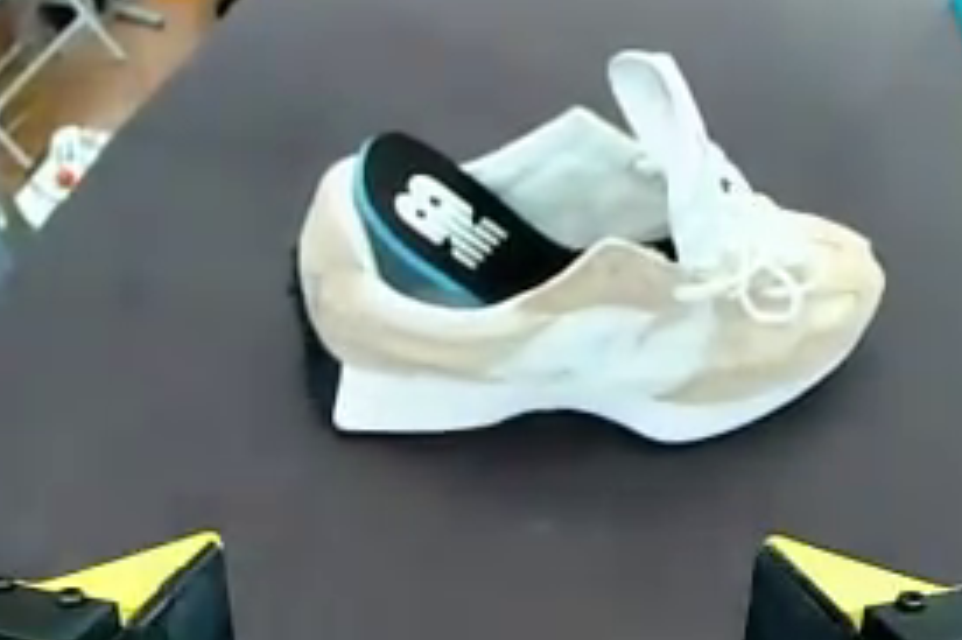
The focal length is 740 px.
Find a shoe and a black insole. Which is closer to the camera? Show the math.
Shoe: pixel (603, 271), depth: about 26.9 cm
Black insole: pixel (456, 246), depth: about 29.7 cm
Comparison: 26.9 < 29.7
Answer: shoe
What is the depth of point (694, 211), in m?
0.26
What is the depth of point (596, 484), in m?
0.33
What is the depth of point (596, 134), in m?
0.31
